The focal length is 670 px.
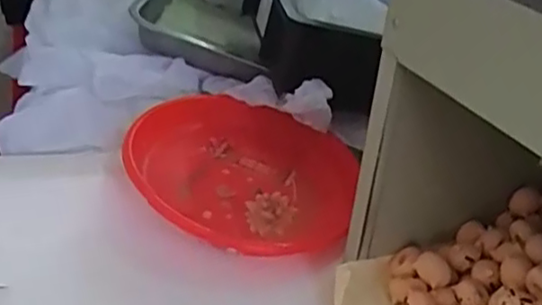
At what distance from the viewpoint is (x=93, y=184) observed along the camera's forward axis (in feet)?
2.000

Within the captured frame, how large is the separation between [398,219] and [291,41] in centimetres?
23.8

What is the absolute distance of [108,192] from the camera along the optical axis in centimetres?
59.6

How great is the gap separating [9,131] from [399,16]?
504mm

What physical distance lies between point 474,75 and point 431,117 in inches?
3.21

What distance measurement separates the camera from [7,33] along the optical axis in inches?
82.87

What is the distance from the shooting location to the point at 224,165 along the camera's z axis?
68.6cm

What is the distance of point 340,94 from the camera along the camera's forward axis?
69.4cm

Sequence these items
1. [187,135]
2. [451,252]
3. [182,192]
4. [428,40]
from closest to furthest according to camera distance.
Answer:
[428,40] < [451,252] < [182,192] < [187,135]

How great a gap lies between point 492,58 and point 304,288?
244 mm

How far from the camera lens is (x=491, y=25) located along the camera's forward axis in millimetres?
520

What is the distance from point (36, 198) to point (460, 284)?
14.36 inches

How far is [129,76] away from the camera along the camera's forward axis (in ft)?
2.404

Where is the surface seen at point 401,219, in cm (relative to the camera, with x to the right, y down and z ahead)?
(10.7, 5.5, 54.9)

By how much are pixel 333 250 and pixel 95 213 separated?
209 millimetres

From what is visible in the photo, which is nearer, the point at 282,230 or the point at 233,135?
the point at 282,230

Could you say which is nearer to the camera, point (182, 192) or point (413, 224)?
point (413, 224)

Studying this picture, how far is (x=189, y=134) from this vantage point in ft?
2.369

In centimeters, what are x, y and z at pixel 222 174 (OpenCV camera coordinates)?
(-4.9, 2.3, 66.7)

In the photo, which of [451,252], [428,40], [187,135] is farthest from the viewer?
[187,135]

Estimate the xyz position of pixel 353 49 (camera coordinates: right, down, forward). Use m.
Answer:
(0.081, -0.102, 0.656)

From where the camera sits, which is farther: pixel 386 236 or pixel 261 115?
pixel 261 115

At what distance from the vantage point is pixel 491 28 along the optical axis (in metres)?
0.522
